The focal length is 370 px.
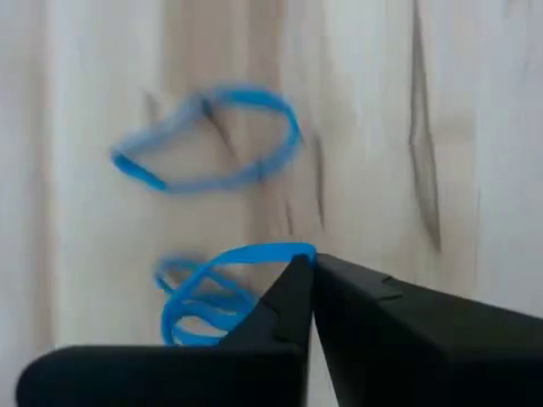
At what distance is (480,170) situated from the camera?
13.6cm

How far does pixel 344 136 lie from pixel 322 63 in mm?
29

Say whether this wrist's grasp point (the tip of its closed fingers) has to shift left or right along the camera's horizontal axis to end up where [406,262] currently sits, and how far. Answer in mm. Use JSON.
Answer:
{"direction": "right", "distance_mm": 41}

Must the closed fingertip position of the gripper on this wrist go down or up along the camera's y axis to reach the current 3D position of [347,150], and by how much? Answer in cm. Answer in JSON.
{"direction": "up", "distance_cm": 4.0}

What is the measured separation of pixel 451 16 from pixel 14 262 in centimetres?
21.1

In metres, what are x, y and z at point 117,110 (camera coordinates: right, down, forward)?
(-0.066, -0.040, 0.155)

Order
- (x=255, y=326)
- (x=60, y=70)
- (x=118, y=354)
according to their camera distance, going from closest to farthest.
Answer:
1. (x=118, y=354)
2. (x=255, y=326)
3. (x=60, y=70)

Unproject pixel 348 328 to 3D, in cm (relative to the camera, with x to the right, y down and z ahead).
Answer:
(1.6, 2.5, 7.3)

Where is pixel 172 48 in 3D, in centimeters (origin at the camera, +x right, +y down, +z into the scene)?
(-4.1, -6.4, 15.1)

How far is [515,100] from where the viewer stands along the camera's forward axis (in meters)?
0.133

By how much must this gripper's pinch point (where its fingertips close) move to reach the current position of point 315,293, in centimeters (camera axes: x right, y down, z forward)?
(-0.1, 0.3, -1.8)

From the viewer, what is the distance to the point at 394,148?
14.0 centimetres

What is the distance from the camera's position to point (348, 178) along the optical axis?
0.470 feet

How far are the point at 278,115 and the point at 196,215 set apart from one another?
53 millimetres

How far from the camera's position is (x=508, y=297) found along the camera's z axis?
0.137 m

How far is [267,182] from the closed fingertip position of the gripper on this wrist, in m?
0.049

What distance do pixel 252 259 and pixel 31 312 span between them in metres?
0.106

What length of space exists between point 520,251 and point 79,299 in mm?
183

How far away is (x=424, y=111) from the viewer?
0.138m

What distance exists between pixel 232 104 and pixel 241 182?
0.104 ft

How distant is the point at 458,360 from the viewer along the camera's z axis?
0.126 ft

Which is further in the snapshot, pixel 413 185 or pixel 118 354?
pixel 413 185

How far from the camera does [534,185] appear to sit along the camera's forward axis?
134mm

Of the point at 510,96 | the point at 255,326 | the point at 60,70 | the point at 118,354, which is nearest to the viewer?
the point at 118,354

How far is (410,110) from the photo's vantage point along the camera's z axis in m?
0.139

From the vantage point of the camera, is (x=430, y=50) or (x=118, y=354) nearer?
(x=118, y=354)

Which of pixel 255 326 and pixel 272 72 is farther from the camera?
pixel 272 72
